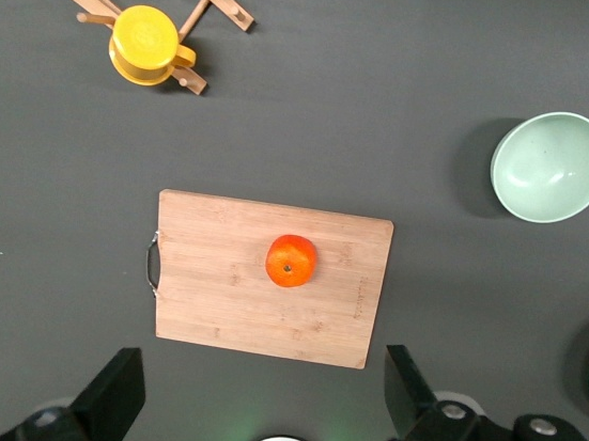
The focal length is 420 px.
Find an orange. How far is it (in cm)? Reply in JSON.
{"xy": [292, 254], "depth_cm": 53.7}
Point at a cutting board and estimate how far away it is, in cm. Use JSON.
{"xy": [218, 298], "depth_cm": 62.3}
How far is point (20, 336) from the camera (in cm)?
68.6
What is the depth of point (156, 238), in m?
0.61
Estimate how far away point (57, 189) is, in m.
0.61
